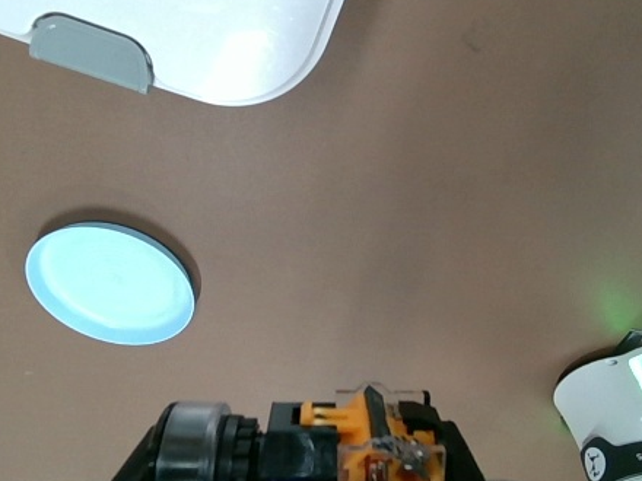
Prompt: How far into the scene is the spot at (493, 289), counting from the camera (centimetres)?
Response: 62.4cm

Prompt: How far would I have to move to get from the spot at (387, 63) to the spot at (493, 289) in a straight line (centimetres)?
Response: 29.2cm

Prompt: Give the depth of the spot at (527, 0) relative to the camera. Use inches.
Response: 16.7in

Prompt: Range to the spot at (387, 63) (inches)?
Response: 18.3in

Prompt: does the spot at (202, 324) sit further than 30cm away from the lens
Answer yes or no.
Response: Yes

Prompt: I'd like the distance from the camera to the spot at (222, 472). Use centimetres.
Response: 12.6cm

